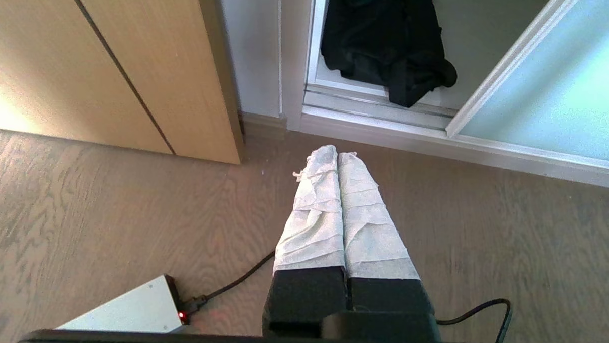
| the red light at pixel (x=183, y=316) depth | 58.3cm. |
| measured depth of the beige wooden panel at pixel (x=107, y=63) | 47.2cm. |
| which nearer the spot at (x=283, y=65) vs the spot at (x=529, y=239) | The spot at (x=283, y=65). |
